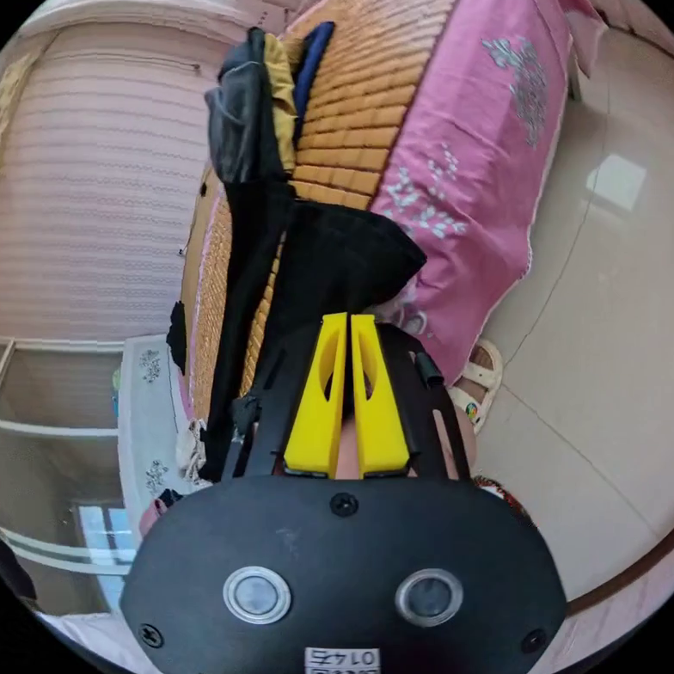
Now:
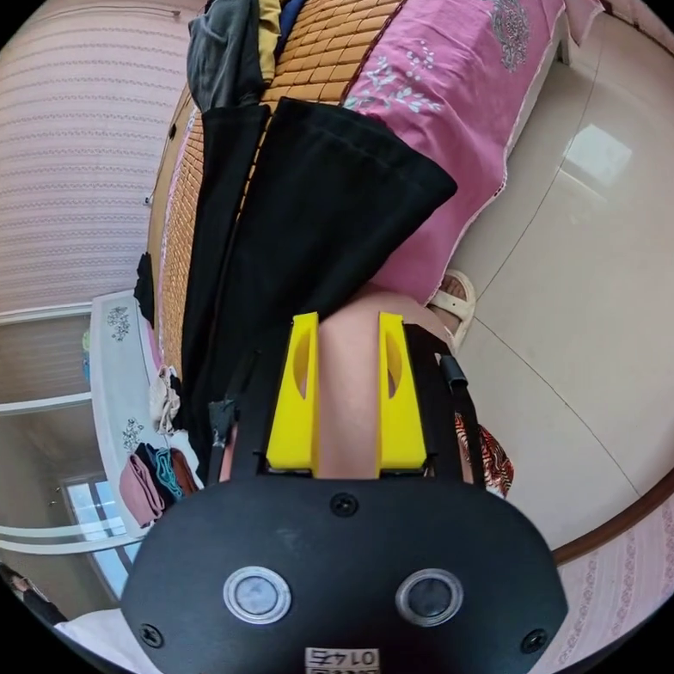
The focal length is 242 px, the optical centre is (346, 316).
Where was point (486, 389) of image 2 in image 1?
[512, 457]
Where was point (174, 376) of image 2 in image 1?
[203, 429]
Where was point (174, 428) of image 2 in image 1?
[200, 478]
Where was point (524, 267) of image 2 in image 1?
[551, 333]
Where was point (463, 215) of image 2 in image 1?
[488, 304]
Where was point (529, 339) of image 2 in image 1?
[556, 404]
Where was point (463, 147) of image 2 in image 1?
[488, 255]
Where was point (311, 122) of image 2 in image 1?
[335, 241]
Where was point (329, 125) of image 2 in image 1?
[353, 251]
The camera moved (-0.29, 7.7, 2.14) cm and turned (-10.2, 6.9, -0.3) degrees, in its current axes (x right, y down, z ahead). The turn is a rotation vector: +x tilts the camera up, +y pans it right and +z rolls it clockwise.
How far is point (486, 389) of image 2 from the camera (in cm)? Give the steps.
Match in image 1: (512, 457)
Lens distortion: too large to triangulate
Depth ≈ 60.1 cm
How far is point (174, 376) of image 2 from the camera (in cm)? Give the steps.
Match in image 1: (203, 429)
Lens distortion: too large to triangulate
Depth ≈ 82.7 cm
